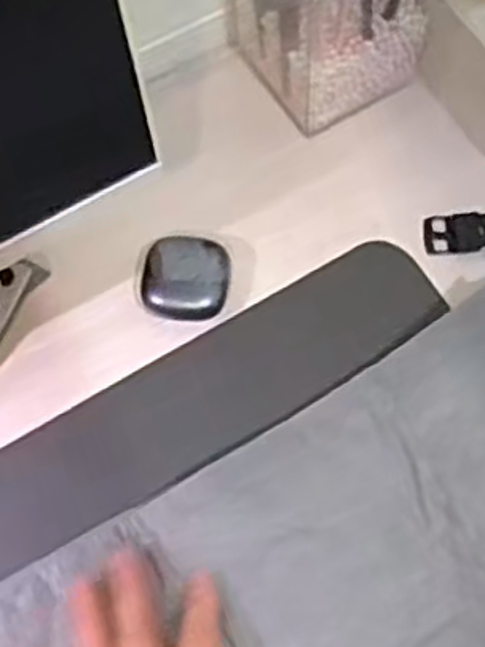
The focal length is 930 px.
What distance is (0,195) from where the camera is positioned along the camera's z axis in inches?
25.61

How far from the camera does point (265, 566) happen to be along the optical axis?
0.502 meters

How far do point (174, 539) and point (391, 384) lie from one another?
0.478 ft

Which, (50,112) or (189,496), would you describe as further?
(50,112)

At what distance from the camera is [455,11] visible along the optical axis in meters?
0.539

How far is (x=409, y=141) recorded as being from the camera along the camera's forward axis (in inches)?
23.77

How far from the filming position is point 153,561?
0.497m

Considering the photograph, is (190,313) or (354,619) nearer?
(354,619)

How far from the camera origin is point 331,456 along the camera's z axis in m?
0.518

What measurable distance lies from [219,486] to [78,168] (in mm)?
258

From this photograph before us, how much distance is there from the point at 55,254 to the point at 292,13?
0.205 meters

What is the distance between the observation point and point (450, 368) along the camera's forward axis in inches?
20.06

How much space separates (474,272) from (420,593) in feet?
0.648

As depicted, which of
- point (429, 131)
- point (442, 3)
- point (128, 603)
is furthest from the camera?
point (429, 131)

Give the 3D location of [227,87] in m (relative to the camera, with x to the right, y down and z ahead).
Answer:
(-0.010, -0.154, 0.605)

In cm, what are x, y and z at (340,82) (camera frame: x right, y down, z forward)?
(6.1, -15.0, 57.3)

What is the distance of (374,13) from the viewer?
562mm

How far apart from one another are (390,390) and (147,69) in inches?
10.17

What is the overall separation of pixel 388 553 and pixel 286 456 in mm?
76

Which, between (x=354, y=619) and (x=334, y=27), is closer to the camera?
(x=354, y=619)

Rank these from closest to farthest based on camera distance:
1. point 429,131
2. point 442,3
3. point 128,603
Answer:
point 128,603
point 442,3
point 429,131

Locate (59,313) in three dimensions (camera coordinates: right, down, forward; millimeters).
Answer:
(-112, -6, 581)

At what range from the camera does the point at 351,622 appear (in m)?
0.487
